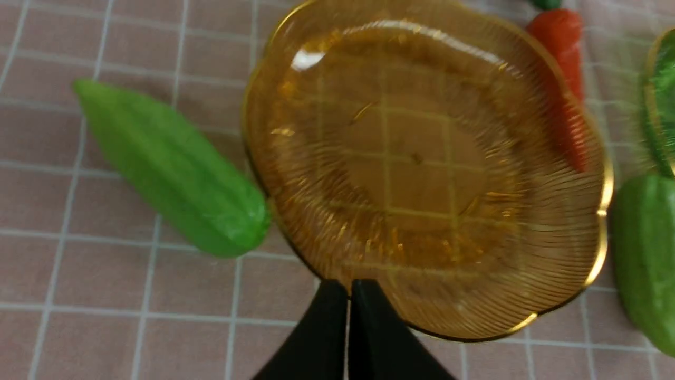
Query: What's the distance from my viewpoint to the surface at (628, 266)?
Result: 0.310 meters
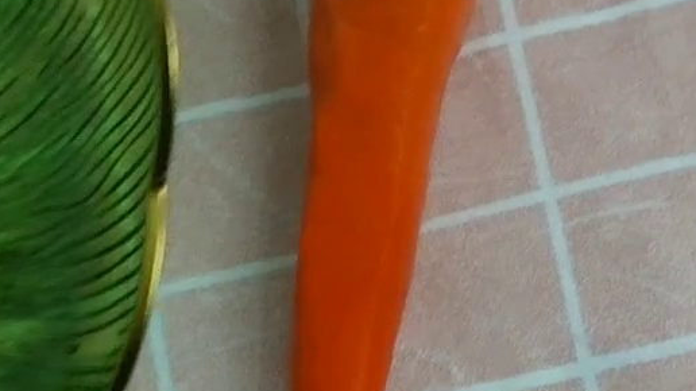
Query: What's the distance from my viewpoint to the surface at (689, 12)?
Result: 0.215 meters
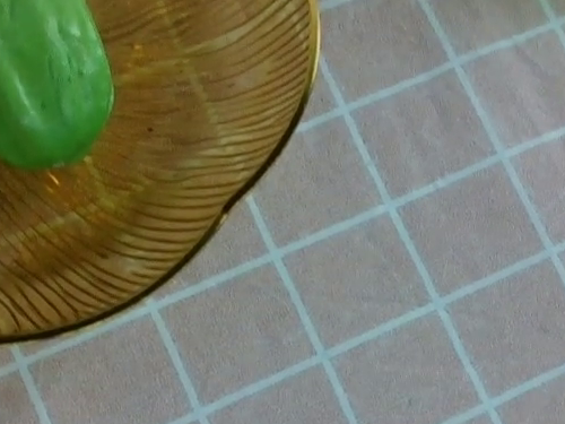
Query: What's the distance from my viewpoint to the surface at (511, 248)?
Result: 0.378 meters
